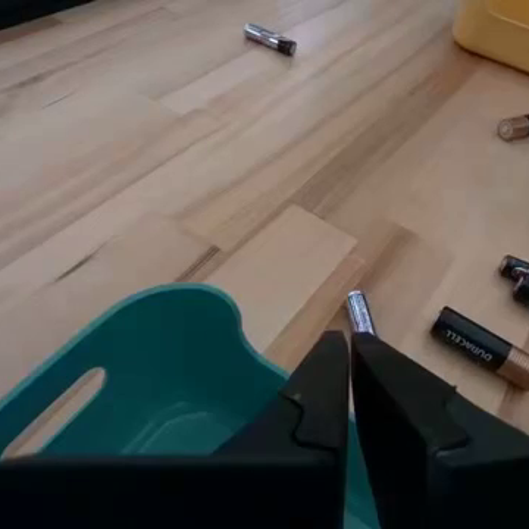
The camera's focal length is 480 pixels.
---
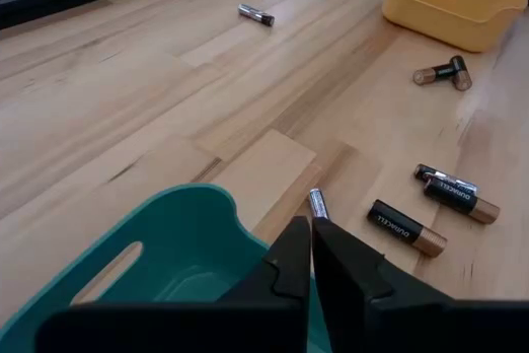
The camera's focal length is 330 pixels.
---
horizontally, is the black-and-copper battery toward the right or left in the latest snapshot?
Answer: Right
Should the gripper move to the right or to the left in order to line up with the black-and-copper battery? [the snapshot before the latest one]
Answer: Right
